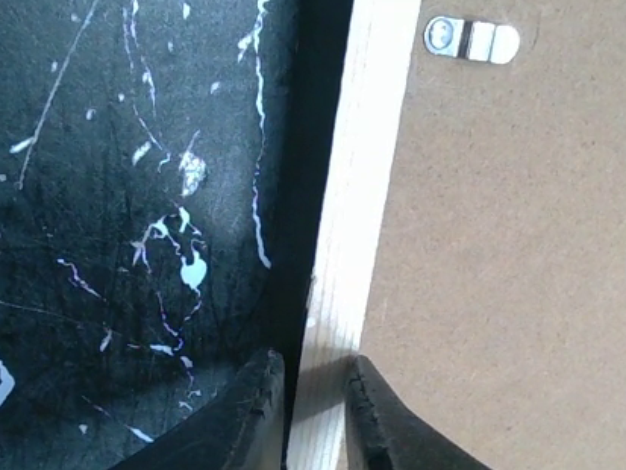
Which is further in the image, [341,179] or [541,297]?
[541,297]

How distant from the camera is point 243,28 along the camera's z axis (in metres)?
0.131

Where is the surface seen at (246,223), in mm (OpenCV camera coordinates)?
(-15, -2, 145)

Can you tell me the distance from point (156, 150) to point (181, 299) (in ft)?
0.109

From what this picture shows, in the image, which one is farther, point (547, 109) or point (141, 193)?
point (547, 109)

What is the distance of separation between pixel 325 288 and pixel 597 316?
0.101 meters

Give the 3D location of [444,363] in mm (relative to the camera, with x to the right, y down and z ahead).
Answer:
(36, 35, 174)

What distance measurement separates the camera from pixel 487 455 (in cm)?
19.7

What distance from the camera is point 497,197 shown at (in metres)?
0.163

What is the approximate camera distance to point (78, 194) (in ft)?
0.416

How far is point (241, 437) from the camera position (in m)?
0.092

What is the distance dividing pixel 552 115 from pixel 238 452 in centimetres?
11.7

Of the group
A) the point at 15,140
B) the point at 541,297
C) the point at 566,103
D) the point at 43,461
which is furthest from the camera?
the point at 541,297

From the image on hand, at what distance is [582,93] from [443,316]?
0.213ft

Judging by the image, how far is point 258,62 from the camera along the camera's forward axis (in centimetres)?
13.4

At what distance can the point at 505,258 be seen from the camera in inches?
6.71

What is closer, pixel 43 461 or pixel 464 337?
pixel 43 461

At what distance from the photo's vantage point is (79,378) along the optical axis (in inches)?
5.48

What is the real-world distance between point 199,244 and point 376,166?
0.135ft

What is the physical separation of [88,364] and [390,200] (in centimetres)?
7.5

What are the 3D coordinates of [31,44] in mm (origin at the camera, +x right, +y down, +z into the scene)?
(-48, -33, 116)

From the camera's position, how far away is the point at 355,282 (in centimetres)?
14.4

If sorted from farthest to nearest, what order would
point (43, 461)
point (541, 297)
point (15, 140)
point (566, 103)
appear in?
point (541, 297), point (566, 103), point (43, 461), point (15, 140)
